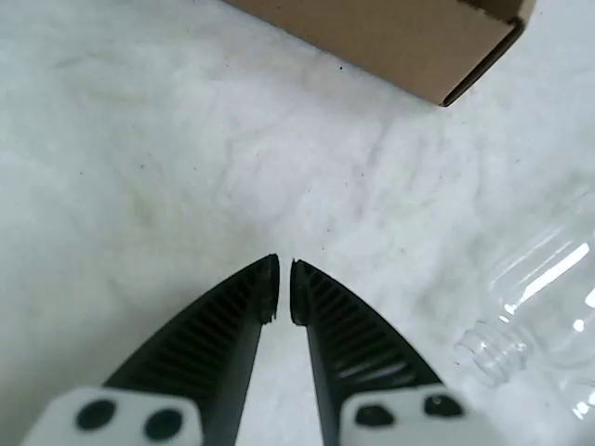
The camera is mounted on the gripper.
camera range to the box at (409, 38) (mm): 158
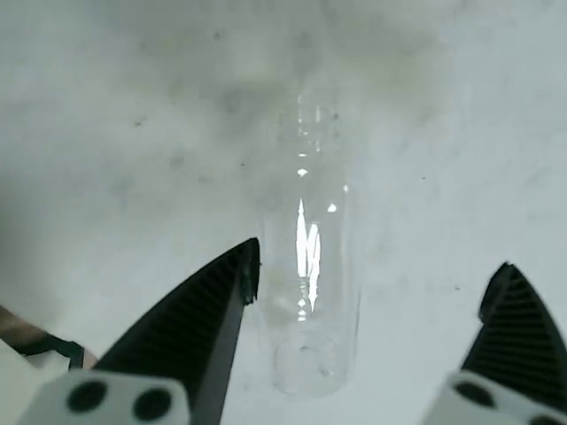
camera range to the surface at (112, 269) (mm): 178
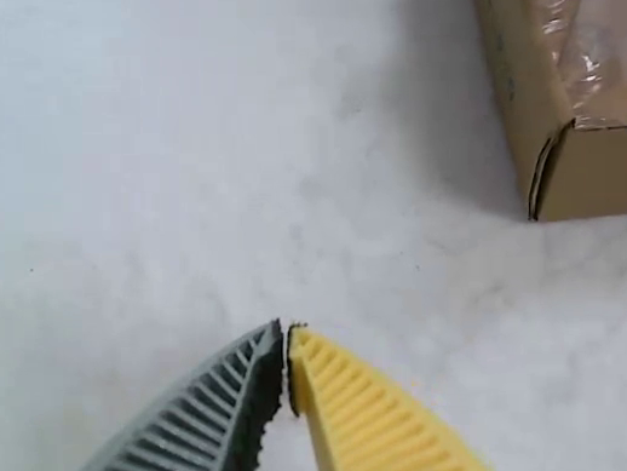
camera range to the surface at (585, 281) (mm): 185
